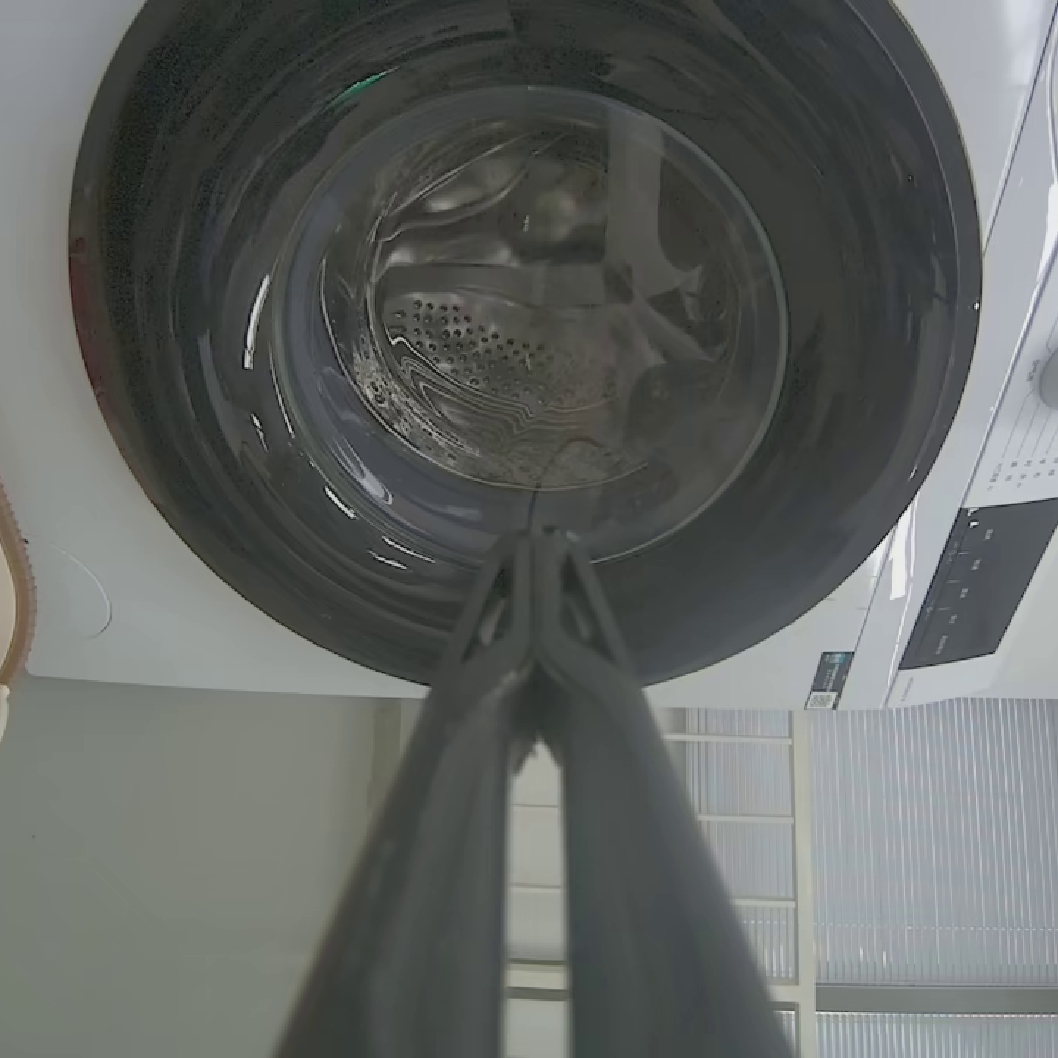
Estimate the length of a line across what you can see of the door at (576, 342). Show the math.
Physical size ≈ 49.8 cm
Opposite edges: (81, 342), (973, 342)
Apparent size = 973 − 81 = 892 px
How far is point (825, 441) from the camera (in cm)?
43.9
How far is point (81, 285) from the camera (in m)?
0.397
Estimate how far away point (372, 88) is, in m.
0.367
